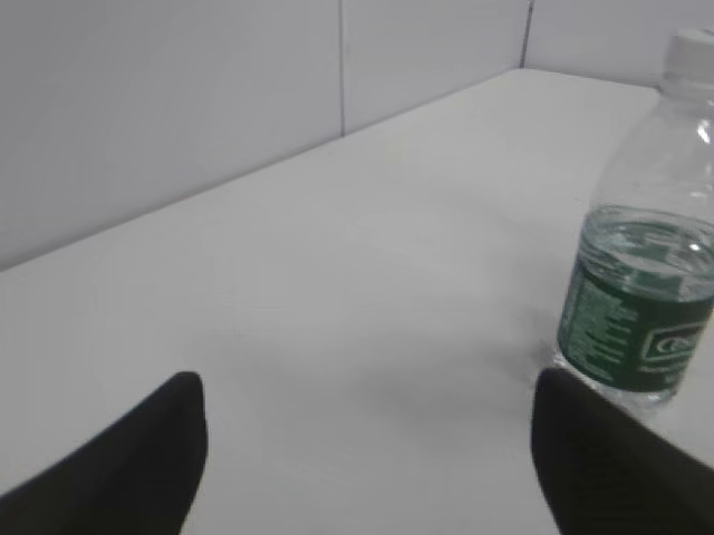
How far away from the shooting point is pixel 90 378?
0.31 m

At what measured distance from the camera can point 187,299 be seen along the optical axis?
0.37 metres

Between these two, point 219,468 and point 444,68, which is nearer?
point 219,468

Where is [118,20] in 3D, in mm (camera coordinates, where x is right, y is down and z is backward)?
(-171, -164, -397)

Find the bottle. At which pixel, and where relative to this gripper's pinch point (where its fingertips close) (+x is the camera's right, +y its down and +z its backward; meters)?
(642, 301), offset (0.114, -0.014, -0.107)

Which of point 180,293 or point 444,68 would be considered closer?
point 180,293

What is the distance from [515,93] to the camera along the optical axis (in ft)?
2.34

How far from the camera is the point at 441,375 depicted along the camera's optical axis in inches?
11.72

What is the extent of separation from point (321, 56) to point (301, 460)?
0.41 meters

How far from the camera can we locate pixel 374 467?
25.0 centimetres

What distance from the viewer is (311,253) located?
0.41 m

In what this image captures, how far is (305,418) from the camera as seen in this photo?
276 mm

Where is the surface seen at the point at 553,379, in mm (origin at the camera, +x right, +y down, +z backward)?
(39, 26, -110)

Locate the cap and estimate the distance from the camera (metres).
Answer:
(688, 55), 0.206 metres

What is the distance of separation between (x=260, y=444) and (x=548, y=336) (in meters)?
0.17

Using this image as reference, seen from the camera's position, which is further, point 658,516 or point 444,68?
point 444,68

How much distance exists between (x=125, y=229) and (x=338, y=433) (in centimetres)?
28.0

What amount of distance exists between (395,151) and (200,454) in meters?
0.48

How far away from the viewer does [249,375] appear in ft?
1.00
